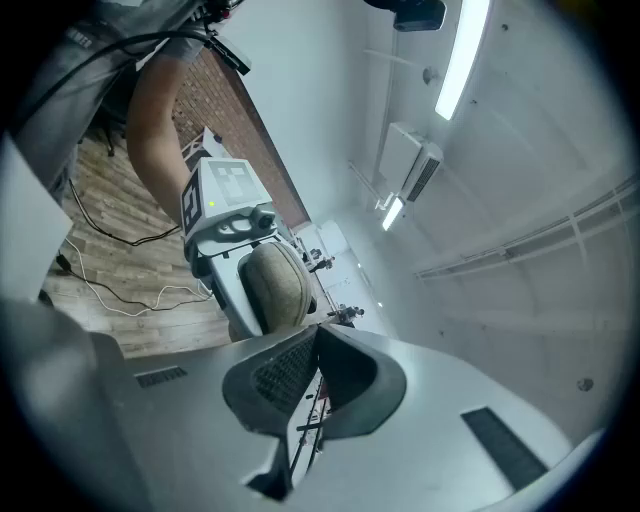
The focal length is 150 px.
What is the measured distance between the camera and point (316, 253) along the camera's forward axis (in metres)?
6.876

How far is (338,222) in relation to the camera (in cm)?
490.9

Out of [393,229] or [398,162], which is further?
[393,229]

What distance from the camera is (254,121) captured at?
167.9cm

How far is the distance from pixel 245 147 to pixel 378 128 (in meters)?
2.259

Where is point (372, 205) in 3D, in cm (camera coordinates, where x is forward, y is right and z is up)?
(436.9, 161.0, 140.1)

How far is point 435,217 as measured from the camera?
2.369 m

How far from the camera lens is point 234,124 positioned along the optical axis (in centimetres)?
157.4

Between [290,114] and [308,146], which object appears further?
[308,146]

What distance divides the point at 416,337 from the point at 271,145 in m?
5.863

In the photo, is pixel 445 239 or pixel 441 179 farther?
pixel 445 239

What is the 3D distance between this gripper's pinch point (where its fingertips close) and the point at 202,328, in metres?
1.716

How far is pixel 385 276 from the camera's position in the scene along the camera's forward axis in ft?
13.946

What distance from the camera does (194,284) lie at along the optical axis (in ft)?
4.377

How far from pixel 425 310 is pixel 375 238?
2652mm

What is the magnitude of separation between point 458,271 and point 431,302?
1960mm

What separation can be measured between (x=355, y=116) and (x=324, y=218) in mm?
3189

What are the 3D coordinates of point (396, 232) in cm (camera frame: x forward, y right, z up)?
(404.1, 219.6, 54.3)

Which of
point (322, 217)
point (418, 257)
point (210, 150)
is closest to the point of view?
point (210, 150)

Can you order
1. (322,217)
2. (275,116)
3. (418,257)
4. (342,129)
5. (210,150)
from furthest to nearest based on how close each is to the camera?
(322,217), (418,257), (342,129), (275,116), (210,150)

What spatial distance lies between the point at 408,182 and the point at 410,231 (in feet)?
6.138

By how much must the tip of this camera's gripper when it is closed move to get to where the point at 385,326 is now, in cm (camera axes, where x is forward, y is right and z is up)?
(837.3, 412.7, -464.1)

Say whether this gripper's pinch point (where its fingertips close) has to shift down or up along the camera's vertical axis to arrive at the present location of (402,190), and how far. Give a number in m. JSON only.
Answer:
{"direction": "up", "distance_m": 0.989}

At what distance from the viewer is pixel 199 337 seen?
3.573 ft

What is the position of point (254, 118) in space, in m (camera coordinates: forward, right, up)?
(1.639, -0.922, 1.889)

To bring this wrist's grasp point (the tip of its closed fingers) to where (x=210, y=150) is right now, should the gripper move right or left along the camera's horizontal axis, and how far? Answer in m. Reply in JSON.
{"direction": "left", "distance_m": 1.294}

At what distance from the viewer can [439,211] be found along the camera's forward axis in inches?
87.06
